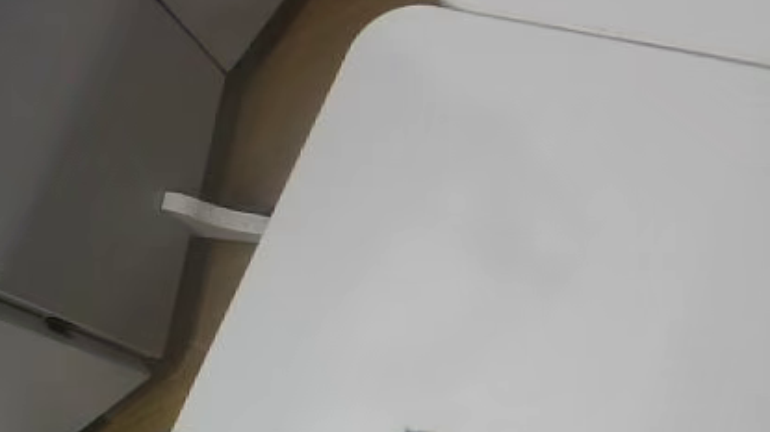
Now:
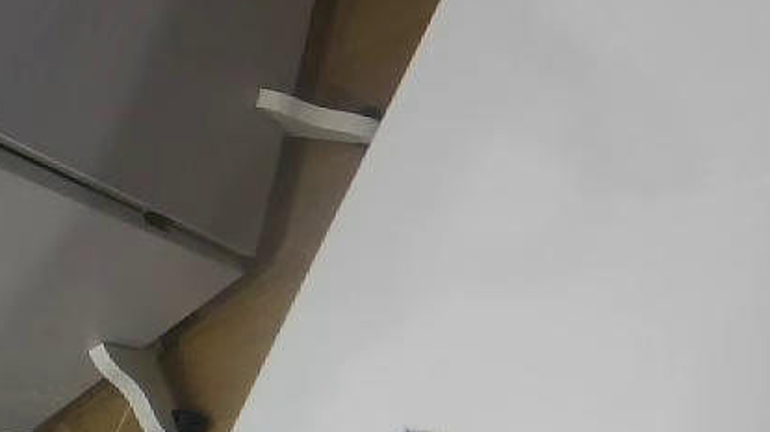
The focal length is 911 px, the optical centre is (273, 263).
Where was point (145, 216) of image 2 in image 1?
[47, 321]
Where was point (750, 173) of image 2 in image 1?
[604, 290]
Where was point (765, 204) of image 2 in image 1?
[619, 320]
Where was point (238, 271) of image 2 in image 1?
[144, 374]
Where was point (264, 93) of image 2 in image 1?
[169, 196]
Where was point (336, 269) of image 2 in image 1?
[223, 387]
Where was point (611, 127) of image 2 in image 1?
[477, 246]
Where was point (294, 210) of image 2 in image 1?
[201, 311]
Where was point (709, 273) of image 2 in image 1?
[573, 386]
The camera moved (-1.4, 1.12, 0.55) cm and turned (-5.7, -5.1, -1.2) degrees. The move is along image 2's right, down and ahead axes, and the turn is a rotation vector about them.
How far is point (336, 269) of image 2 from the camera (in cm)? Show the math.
Match in image 1: (223, 387)
Lens distortion: small
Corrected for the turn = (223, 387) rotated by (5.7, 5.1, 1.2) degrees = (303, 295)
Parallax in x = 303 - 336 = -33 px
Pixels from centre = 303 - 273 = 30 px
Depth = (focal length * move right - pixels from centre * move ahead) / parallax = (911 * (-1.4) - 30 * 0.55) / (-33) = (-1275.4 - 16.5) / (-33) = -1291.9 / (-33) = 39.1 cm
